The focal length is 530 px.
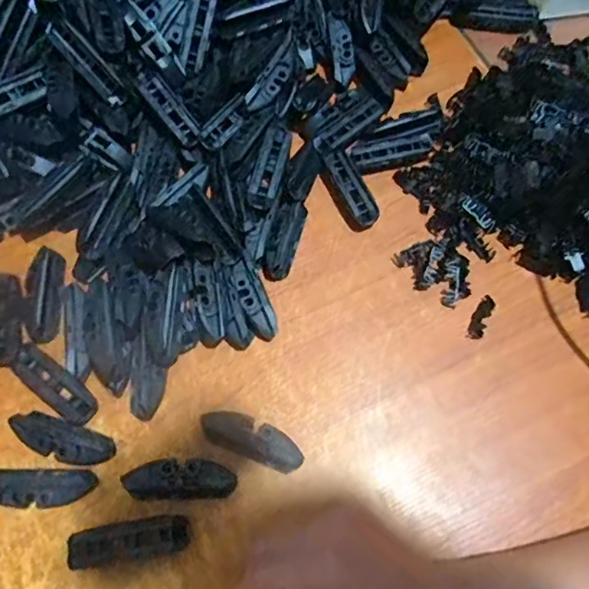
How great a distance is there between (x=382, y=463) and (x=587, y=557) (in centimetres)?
13.3

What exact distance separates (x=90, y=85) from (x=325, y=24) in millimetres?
212

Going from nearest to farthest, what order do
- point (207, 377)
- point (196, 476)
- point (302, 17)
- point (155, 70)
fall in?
point (196, 476) < point (207, 377) < point (155, 70) < point (302, 17)

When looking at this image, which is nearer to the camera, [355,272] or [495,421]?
[495,421]

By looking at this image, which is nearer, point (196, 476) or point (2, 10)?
point (196, 476)

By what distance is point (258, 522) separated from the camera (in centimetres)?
35.0

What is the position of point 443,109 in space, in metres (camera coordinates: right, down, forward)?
(0.132, -0.163, 0.456)

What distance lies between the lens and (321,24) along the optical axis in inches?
18.49

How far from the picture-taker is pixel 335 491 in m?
0.35

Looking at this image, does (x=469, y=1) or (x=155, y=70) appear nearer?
(x=155, y=70)

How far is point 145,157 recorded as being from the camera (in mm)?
429

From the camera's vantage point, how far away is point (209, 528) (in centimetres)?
34.8

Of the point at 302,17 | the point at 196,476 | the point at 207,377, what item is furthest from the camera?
the point at 302,17

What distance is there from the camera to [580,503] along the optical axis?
1.153ft

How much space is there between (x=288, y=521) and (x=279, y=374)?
9.7cm

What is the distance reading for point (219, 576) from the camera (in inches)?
13.42

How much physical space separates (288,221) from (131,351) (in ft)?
0.49

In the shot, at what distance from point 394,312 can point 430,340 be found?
3.4cm

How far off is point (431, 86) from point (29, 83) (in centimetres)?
34.1

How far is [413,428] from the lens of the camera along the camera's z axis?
37.0 cm

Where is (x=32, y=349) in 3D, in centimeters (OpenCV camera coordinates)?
(-18.6, 3.9, 38.3)

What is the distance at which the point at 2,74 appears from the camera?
41.1cm

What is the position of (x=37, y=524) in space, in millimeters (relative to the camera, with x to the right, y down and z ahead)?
(-165, 148, 352)
